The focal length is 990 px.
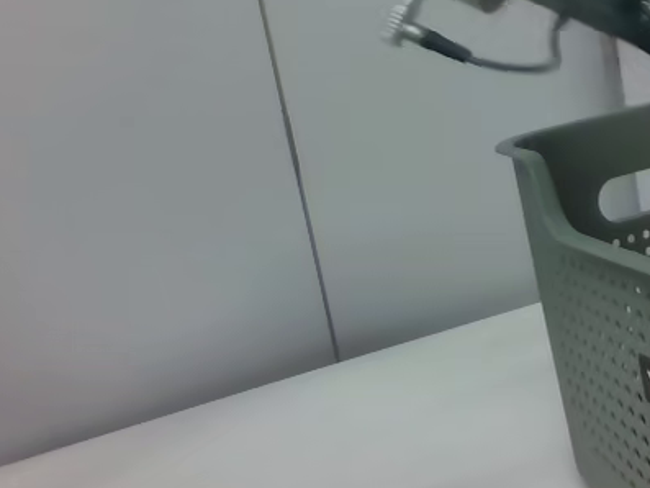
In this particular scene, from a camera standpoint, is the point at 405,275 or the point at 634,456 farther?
the point at 405,275

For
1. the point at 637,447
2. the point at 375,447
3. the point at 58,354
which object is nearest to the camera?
the point at 637,447

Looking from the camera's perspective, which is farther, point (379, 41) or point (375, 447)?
point (379, 41)

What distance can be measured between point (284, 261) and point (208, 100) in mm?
151

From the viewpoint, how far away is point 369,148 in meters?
0.851

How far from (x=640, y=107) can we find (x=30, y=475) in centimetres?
51.6

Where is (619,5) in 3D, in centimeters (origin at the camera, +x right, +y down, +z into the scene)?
(12.5, -10.1, 41.4)

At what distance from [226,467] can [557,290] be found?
0.979 feet

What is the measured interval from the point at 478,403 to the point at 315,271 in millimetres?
213

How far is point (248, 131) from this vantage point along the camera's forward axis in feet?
2.700

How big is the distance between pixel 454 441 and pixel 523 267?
0.286 meters

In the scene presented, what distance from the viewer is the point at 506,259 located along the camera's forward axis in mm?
900

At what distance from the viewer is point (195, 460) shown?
721 millimetres

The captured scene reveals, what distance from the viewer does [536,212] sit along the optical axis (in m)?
0.495

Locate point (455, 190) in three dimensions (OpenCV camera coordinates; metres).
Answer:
(0.117, -0.047, 0.876)

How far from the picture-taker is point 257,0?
31.65 inches

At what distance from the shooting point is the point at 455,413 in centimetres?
70.1

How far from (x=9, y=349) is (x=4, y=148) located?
0.524 feet

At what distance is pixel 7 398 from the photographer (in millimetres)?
810

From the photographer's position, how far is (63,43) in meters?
0.774

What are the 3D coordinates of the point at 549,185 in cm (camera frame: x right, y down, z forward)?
(11.0, -2.8, 48.1)

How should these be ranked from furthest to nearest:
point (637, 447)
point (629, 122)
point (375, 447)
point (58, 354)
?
point (58, 354)
point (375, 447)
point (629, 122)
point (637, 447)

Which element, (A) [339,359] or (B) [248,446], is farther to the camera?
(A) [339,359]
